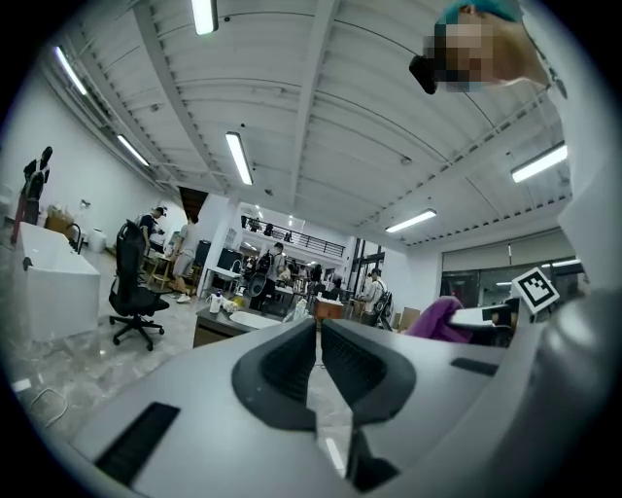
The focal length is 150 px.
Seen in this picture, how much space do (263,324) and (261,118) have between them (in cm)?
233.6

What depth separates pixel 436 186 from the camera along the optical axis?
5.680 feet

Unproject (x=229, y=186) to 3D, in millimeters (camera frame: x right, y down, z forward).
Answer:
(-2226, -1663, 3421)

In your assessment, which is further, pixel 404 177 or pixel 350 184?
pixel 350 184

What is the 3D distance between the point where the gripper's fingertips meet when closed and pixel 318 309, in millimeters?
3370

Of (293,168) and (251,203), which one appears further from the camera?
(251,203)

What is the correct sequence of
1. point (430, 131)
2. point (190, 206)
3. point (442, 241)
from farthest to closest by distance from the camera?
point (190, 206), point (442, 241), point (430, 131)

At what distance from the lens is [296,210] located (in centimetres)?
377.3

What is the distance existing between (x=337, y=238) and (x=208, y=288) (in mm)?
4074

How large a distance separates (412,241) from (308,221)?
10.339 ft

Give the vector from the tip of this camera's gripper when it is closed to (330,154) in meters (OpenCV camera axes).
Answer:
(0.240, -1.407, 1.768)

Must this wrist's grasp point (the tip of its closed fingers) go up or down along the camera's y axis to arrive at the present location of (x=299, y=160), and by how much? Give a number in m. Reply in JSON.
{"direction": "up", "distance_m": 1.350}

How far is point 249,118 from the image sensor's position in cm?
146.4

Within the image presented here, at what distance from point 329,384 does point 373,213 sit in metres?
3.201

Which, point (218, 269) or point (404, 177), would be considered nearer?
point (404, 177)

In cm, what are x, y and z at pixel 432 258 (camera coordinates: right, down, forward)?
(325.8, 26.2, 335.5)

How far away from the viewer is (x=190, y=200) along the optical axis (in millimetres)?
3817

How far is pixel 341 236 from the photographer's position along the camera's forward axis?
197.16 inches

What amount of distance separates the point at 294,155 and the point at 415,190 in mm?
1940

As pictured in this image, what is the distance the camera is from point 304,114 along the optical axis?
3.953 ft

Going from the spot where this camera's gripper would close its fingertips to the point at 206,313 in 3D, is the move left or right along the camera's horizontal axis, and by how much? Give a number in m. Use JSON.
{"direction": "left", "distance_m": 0.719}

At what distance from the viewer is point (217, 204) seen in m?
3.572

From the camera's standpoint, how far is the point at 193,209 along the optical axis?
155.21 inches

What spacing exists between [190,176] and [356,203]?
14.472ft

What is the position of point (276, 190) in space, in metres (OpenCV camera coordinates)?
(-0.854, -1.351, 3.191)

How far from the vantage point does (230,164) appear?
254.1 cm

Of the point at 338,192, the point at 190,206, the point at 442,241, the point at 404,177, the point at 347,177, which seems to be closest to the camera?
the point at 404,177
